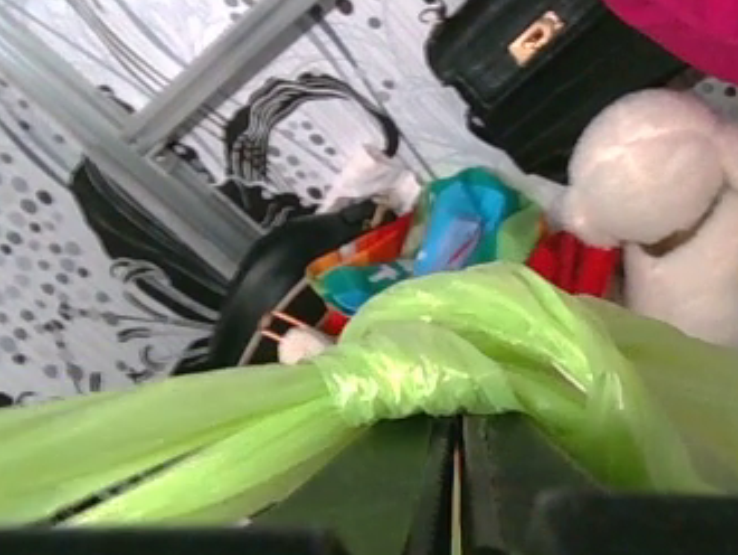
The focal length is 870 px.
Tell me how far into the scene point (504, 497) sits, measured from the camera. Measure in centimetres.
8.3 centimetres.
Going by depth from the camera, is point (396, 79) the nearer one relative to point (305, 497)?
No.
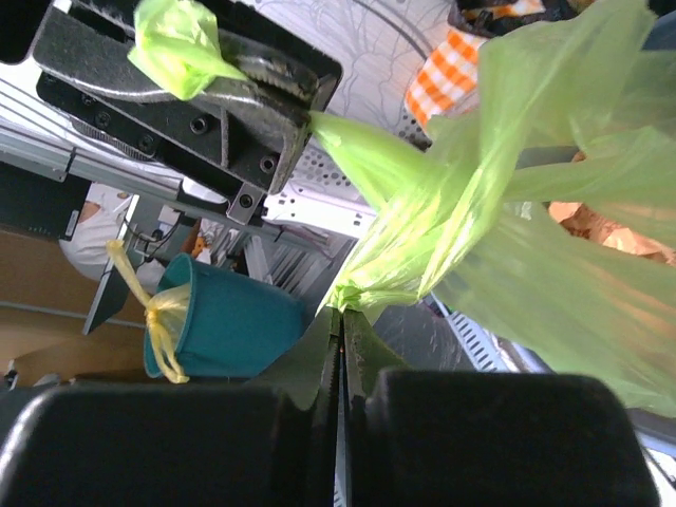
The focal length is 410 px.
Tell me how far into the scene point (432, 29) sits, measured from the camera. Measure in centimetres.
70.6 centimetres.
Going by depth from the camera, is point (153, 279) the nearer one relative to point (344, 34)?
No.
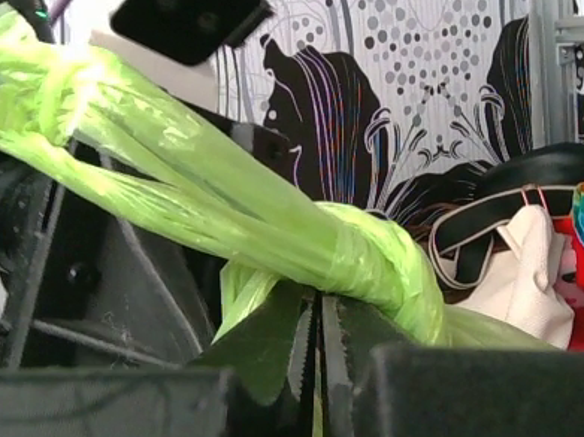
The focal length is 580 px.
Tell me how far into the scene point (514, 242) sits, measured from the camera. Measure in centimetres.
62.4 centimetres.
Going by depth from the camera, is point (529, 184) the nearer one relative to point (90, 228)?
No.
